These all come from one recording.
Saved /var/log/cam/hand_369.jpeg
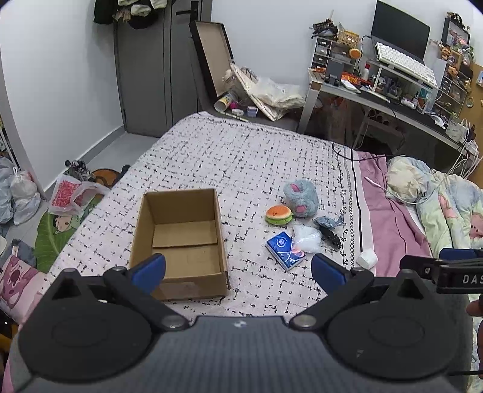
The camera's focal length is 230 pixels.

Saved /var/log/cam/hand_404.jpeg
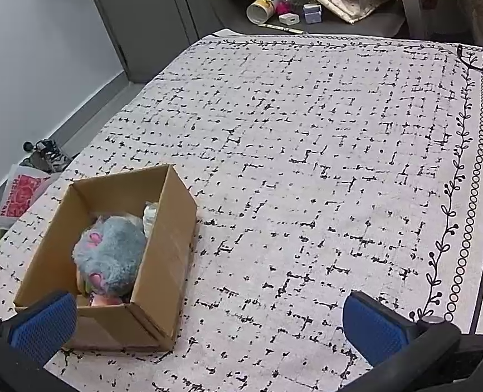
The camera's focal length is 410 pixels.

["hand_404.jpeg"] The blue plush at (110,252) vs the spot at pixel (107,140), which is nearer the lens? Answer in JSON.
{"answer": "blue plush at (110,252)"}

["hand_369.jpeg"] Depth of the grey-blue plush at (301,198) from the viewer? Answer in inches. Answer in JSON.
{"answer_in": 19.0}

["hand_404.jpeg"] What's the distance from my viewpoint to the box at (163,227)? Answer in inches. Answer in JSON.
{"answer_in": 16.8}

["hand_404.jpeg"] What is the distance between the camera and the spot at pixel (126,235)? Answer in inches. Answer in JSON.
{"answer_in": 16.8}

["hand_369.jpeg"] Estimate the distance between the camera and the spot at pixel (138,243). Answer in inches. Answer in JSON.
{"answer_in": 14.6}

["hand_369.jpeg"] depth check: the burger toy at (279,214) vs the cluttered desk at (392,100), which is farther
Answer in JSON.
{"answer": "cluttered desk"}

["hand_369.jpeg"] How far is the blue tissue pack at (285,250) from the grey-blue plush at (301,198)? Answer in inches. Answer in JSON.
{"answer_in": 4.9}

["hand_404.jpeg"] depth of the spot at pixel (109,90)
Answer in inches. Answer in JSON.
{"answer_in": 72.8}

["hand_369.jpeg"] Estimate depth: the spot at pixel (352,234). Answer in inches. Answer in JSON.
{"answer_in": 20.0}

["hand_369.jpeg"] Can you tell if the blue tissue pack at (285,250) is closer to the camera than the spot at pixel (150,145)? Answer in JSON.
{"answer": true}

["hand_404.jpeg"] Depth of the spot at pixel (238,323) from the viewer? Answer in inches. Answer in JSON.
{"answer_in": 16.1}

